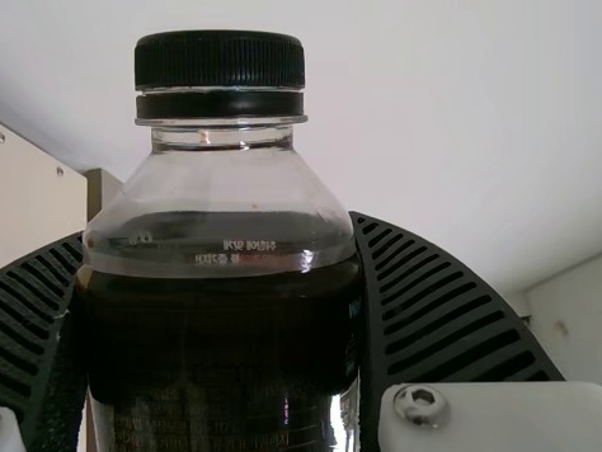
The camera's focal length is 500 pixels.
[request] Roughly how far is the spot at pixel (194, 427) from the spot at pixel (167, 61) in the actual scene (metres)? Tell me briefly.
[reply] approx 0.070 meters
[request] Any idea how far the spot at pixel (175, 366) is from the spot at pixel (532, 145) (metres)? Tell me briefly.
[reply] About 0.822 meters, straight-line.
[request] Which is closer: the spot at pixel (445, 126), the spot at pixel (175, 366)? Tell me briefly.
[reply] The spot at pixel (175, 366) is closest.
